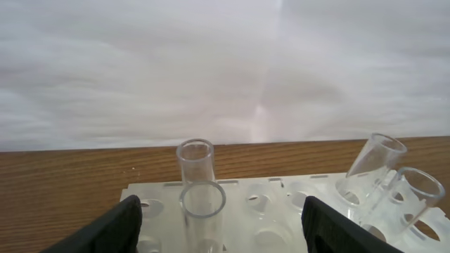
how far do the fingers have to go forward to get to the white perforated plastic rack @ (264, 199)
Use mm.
32 mm
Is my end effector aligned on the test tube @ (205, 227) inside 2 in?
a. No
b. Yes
b.
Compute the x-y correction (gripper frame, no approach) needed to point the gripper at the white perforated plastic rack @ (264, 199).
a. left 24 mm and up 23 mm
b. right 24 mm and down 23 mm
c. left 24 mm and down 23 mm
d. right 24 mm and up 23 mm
b.
